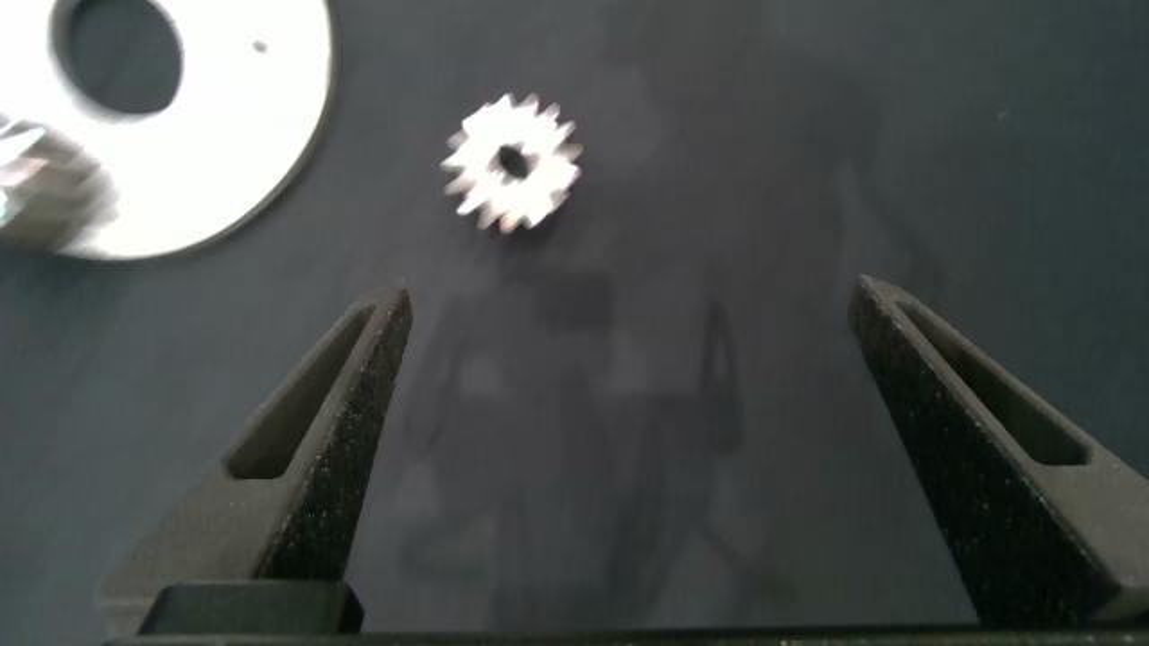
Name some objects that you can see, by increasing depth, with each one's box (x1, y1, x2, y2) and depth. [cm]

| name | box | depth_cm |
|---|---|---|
| shiny metal part | [0, 117, 110, 248] | 18.6 |
| small metal gear | [442, 93, 582, 233] | 20.4 |
| shiny metal part | [0, 0, 332, 260] | 20.4 |

